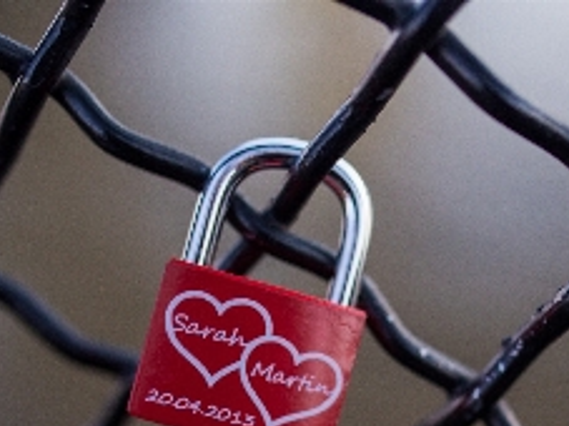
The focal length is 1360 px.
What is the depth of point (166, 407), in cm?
28.9
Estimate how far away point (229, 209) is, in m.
0.295
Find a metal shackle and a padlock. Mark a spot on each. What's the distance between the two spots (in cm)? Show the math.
Metal shackle: at (284, 159), depth ~ 29.1 cm
Padlock: at (254, 329), depth ~ 28.8 cm
Difference in the image plane ~ 3.7 cm
Depth difference = 29.1 - 28.8 = 0.3 cm
Total distance = sqrt(difference in the image plane**2 + depth difference**2) = sqrt(3.7**2 + 0.3**2) = 3.7 cm
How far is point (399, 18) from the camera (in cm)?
26.6
